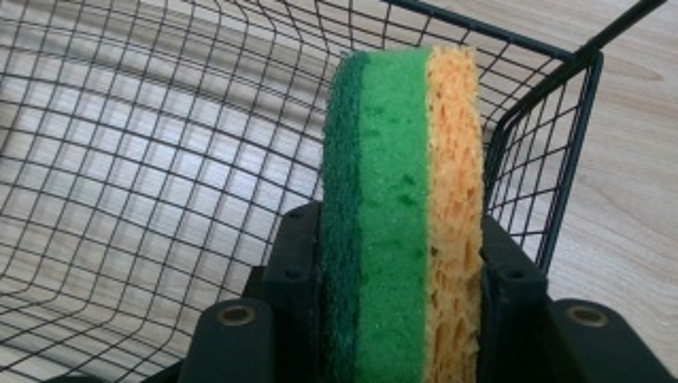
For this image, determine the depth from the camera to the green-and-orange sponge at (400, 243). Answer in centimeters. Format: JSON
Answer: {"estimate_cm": 7.2}
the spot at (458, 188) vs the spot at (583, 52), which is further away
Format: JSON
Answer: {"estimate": "spot at (583, 52)"}
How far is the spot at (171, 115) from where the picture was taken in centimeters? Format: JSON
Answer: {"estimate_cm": 21.4}
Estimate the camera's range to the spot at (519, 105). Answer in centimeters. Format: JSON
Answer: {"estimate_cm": 18.2}
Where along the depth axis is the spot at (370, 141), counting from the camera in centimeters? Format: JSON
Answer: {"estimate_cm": 7.5}
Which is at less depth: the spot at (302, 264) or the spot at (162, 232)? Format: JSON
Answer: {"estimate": "spot at (302, 264)"}
